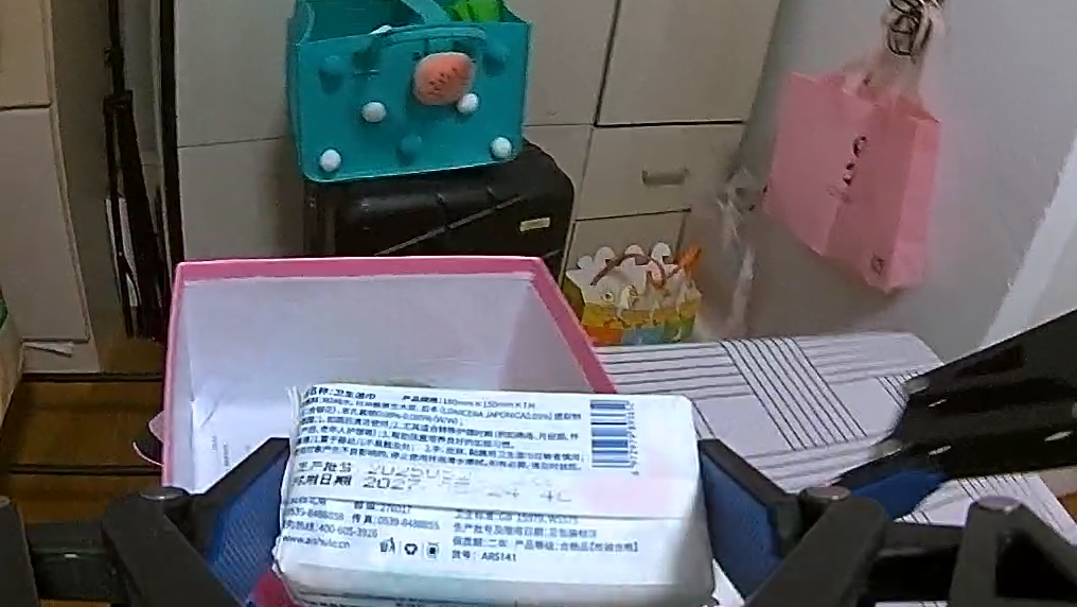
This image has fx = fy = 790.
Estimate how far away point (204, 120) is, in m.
1.022
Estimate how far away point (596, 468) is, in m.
0.133
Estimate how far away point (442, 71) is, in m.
0.889
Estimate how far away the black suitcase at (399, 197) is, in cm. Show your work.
Physical size ≈ 35.8 cm
Endpoints: (306, 189), (572, 213)
Apparent size = √((572 - 306)² + (213 - 189)²) = 267 px
Depth = focal length · physical size / apparent size = 790 · 35.8 / 267 = 105.9 cm
